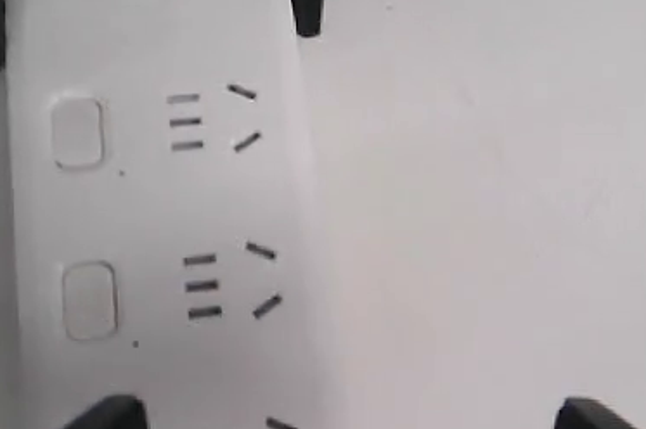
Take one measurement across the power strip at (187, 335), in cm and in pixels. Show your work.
True size ≈ 6.8 cm
Endpoints: (20, 349), (326, 324)
Apparent size = √((326 − 20)² + (349 − 324)²) = 307 px
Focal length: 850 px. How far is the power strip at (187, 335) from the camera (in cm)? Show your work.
Distance from the camera = focal length × true size / apparent size = 850 × 6.8 / 307 = 18.8 cm
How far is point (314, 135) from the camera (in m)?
0.237
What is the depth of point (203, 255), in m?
0.198
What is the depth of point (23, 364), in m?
0.190
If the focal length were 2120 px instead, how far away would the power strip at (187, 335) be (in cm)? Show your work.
Distance from the camera = focal length × true size / apparent size = 2120 × 6.8 / 307 = 47.0 cm
